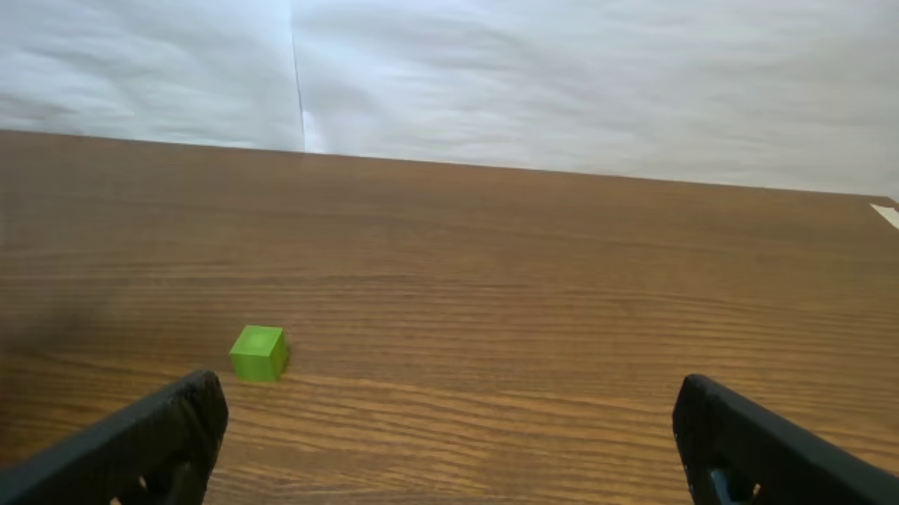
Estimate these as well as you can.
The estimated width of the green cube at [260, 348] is 4 cm.
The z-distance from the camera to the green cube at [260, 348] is 30 cm.
